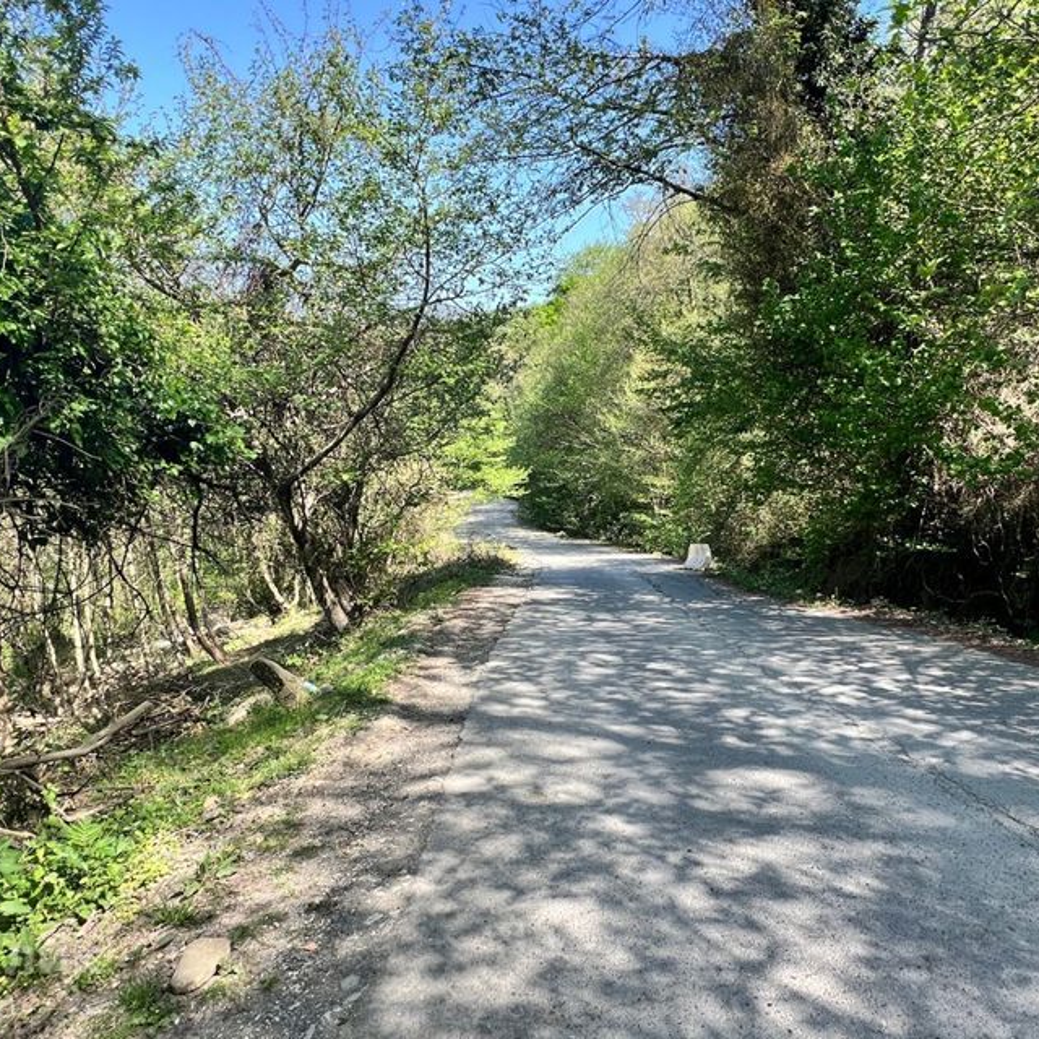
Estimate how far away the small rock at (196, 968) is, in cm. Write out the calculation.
Edge pixels: (221, 936), (175, 993)
True size ≈ 28.5 cm
Apparent size = √((221 - 175)² + (993 - 936)²) = 73 px
Focal length ≈ 730 px
Depth = focal length · true size / apparent size = 730 · 28.5 / 73 = 285.0 cm
